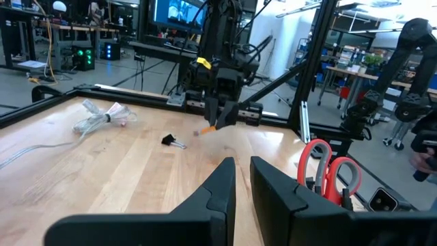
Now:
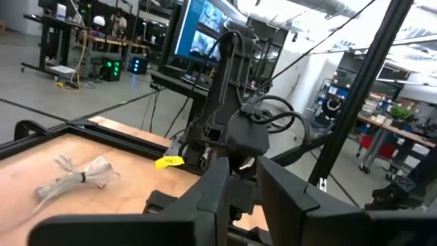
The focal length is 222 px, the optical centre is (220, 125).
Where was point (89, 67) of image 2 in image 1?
[60, 59]
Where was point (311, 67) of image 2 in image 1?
[285, 29]
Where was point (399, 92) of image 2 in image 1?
[371, 42]
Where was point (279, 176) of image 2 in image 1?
on the gripper
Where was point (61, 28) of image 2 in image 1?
[20, 19]
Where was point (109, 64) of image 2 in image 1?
[81, 53]
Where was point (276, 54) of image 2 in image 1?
[249, 21]
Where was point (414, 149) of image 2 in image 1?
[388, 93]
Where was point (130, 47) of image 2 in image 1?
[99, 32]
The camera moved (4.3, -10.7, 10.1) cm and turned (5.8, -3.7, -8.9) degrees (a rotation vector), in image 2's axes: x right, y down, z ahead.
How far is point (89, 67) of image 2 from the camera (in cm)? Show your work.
Match in image 1: (60, 59)
Lens distortion: small
Without the rotation = (60, 59) rotated by (-5.8, 3.7, 8.9) degrees = (94, 64)
Disparity in x = 94 - 89 = 5 px, too small to triangulate
Estimated depth: about 426.1 cm
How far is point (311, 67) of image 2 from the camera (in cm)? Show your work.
Match in image 1: (285, 29)
Lens distortion: small
Without the rotation = (285, 29) rotated by (-5.8, 3.7, 8.9) degrees = (311, 65)
Disparity in y = 65 - 67 = -2 px, too small to triangulate
Estimated depth: about 530.9 cm
